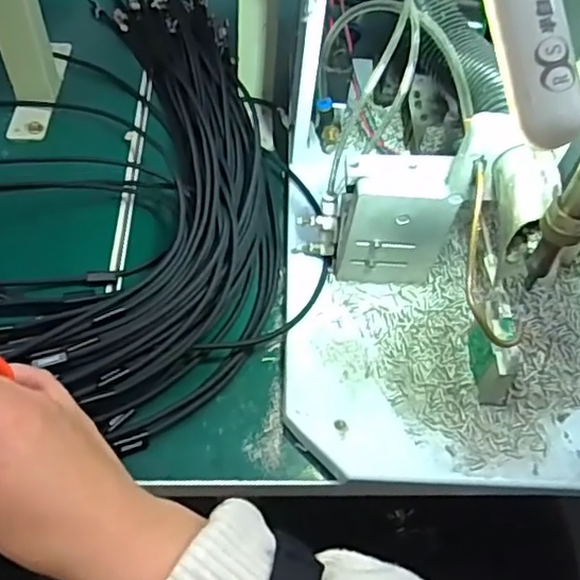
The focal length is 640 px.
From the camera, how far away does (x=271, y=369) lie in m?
0.402

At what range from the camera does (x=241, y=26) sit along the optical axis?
478mm

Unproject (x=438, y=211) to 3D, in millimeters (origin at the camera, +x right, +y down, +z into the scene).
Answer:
(86, -45, 370)

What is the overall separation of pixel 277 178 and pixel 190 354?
169 millimetres

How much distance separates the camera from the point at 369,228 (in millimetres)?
386

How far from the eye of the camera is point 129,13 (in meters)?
0.605

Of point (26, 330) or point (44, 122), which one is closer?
point (26, 330)

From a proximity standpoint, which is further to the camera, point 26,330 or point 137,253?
point 137,253

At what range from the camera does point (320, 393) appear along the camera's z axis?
1.244 ft

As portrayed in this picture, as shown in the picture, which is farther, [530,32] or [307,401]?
[307,401]

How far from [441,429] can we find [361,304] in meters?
0.095

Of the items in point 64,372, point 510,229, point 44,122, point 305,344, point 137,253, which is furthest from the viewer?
point 44,122

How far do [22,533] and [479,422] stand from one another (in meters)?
0.246

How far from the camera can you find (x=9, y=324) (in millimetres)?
391

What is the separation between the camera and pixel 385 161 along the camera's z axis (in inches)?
14.59

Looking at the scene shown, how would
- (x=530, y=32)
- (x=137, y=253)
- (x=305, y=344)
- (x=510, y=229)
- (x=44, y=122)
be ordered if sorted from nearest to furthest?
(x=530, y=32) → (x=510, y=229) → (x=305, y=344) → (x=137, y=253) → (x=44, y=122)

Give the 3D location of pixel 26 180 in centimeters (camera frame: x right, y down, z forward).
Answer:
(-20.4, -8.5, 49.0)

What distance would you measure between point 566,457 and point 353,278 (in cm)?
16.6

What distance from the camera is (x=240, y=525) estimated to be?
27.9 cm

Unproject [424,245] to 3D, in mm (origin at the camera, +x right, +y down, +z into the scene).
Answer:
(85, -28, 402)

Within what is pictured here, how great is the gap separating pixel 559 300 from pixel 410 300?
104 mm

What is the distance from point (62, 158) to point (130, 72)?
11.8 centimetres

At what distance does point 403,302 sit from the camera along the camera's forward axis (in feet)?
1.389
